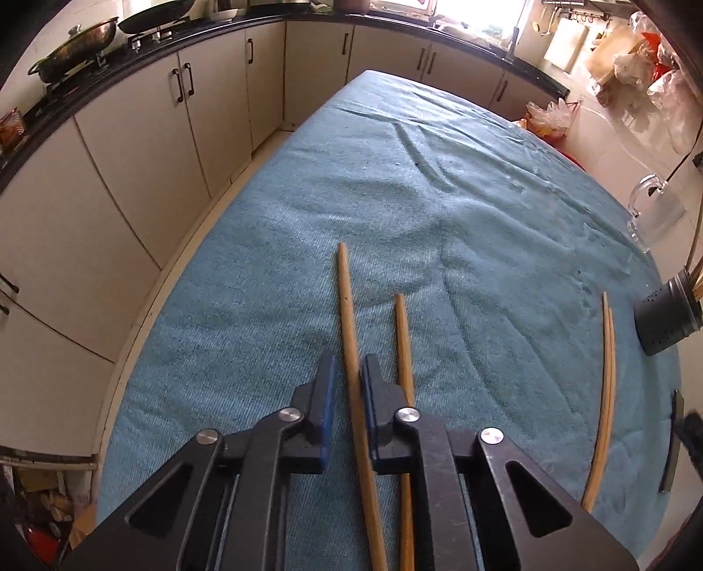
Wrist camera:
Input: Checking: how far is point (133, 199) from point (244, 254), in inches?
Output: I get 30.6 in.
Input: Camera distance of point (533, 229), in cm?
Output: Looks like 20.8 cm.
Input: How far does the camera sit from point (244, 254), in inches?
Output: Maybe 5.8 in.
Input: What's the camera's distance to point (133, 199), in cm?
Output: Roughly 58.4 cm from the viewpoint.
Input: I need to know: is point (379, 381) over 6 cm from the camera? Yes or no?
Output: Yes
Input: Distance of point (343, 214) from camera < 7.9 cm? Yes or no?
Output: No
